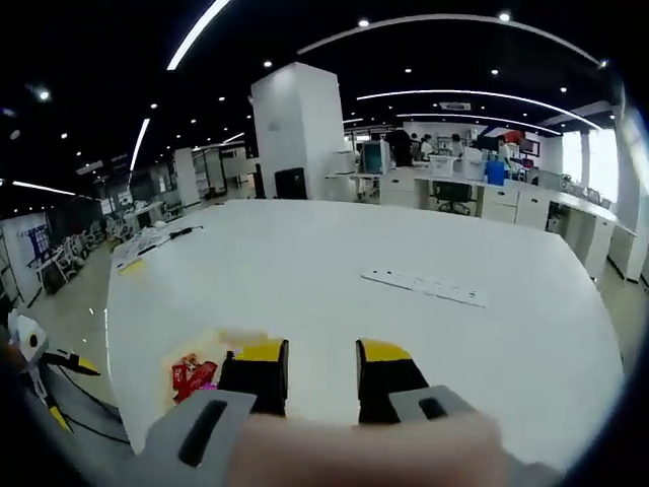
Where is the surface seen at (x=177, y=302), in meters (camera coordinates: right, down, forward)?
(-0.362, 0.141, 0.439)

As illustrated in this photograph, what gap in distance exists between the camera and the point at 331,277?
0.496 m

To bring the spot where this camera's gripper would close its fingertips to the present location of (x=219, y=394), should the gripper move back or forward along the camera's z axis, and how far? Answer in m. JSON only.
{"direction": "back", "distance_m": 0.074}

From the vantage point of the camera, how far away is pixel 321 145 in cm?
293.8

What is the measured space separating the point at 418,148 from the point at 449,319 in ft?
20.086

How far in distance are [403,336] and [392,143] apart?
4649mm

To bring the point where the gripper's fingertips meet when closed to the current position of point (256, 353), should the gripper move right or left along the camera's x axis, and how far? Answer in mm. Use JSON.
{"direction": "left", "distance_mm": 40}

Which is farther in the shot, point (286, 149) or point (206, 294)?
point (286, 149)

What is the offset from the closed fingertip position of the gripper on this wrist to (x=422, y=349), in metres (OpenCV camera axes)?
(0.140, 0.100, 0.144)

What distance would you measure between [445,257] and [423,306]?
0.219 metres

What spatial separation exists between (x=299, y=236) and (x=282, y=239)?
6.2 centimetres

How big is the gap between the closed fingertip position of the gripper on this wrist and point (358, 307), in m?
0.272

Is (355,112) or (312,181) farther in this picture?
(355,112)

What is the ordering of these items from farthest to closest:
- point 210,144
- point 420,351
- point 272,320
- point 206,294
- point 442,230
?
point 210,144
point 442,230
point 206,294
point 272,320
point 420,351

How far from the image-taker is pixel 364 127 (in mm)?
6005

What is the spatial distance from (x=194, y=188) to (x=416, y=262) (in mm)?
7616

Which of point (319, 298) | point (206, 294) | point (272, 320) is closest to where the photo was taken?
point (272, 320)

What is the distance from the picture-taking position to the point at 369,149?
227.8 centimetres

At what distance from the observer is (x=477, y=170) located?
1.719m

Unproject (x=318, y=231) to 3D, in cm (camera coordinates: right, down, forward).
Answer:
(-1.1, -5.4, 78.5)

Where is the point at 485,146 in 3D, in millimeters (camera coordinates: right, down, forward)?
(4177, -2563, 3858)

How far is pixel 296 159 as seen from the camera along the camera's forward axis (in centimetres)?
287.5

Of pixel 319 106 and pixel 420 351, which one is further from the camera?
pixel 319 106

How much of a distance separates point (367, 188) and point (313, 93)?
2231 millimetres

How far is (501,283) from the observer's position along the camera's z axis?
358 mm

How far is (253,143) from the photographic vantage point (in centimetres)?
332.6

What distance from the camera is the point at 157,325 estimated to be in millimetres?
357
